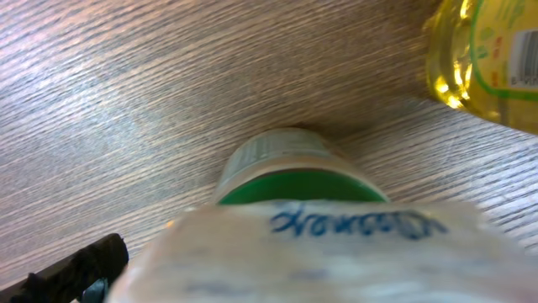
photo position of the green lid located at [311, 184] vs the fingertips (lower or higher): higher
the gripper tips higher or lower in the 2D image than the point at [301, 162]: lower
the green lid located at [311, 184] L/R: right
